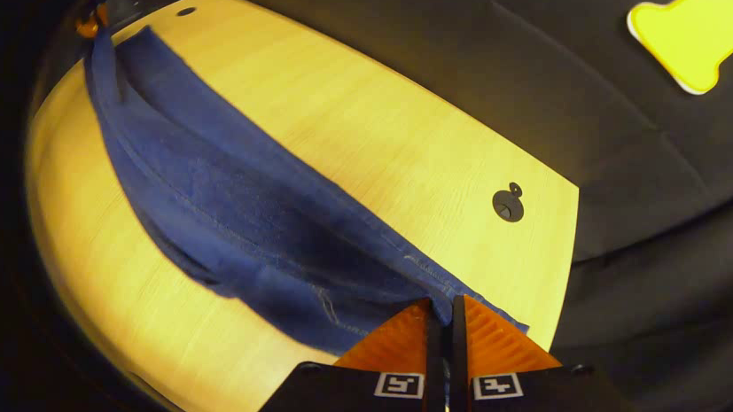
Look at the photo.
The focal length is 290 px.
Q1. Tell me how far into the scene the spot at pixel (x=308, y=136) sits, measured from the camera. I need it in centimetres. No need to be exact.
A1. 35 centimetres.

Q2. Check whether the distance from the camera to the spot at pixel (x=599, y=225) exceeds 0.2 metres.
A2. Yes.

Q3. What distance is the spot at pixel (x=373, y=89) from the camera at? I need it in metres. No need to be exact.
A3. 0.40 metres.

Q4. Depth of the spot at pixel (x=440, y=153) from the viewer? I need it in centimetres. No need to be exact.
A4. 38 centimetres.

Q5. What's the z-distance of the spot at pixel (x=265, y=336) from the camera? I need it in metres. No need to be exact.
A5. 0.24 metres.

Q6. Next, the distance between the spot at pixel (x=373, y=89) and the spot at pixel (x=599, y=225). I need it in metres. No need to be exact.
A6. 0.53 metres.

